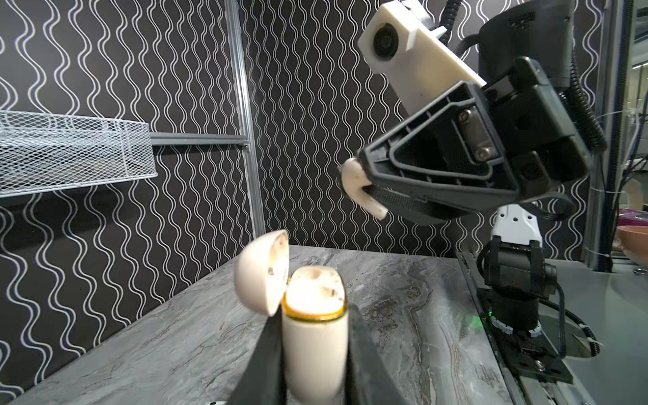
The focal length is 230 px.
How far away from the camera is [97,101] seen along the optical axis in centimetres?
51.0

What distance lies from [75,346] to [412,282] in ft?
2.426

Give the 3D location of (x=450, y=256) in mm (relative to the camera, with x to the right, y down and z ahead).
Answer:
(419, 199, 717)

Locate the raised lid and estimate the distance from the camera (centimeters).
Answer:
(260,277), 6.9 centimeters

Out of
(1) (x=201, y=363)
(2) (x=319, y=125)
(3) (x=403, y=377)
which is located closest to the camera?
(3) (x=403, y=377)

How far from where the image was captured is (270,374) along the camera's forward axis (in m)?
0.065

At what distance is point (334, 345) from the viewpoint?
6.7 centimetres

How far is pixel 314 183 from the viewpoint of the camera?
85.4cm

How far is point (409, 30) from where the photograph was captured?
14.4 centimetres

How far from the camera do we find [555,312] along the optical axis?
42.9 cm

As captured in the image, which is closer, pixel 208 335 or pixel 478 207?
pixel 478 207

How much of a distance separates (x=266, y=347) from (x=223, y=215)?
2.712 ft

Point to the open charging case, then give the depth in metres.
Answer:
[314, 316], 0.066 metres

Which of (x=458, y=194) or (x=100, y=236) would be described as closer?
(x=458, y=194)

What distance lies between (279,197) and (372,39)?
81.0cm

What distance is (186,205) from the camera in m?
0.696

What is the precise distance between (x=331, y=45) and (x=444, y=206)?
742mm

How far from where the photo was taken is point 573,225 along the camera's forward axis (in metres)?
0.578

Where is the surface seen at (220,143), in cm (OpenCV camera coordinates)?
(-34.7, -15.0, 79.9)
